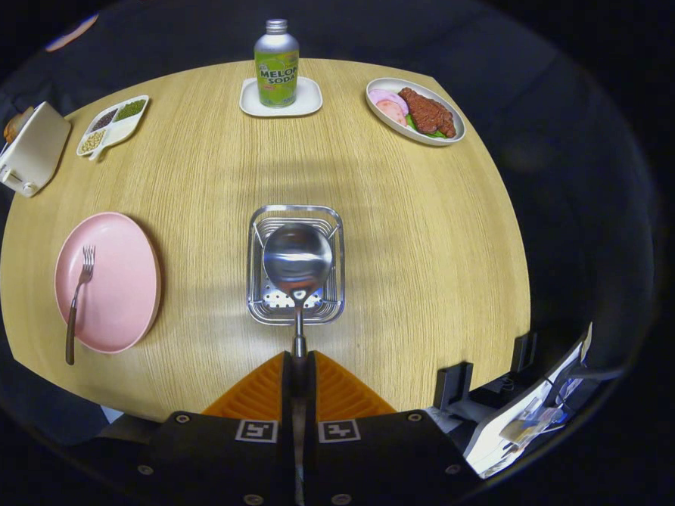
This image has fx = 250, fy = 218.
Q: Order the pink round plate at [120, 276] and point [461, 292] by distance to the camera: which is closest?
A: The pink round plate at [120, 276].
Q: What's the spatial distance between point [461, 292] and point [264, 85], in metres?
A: ~0.442 m.
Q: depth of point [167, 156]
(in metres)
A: ~0.280 m.
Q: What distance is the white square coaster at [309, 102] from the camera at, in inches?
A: ~13.3 in.
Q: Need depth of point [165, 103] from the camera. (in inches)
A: ~11.6 in.
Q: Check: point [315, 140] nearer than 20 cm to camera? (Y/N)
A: N.
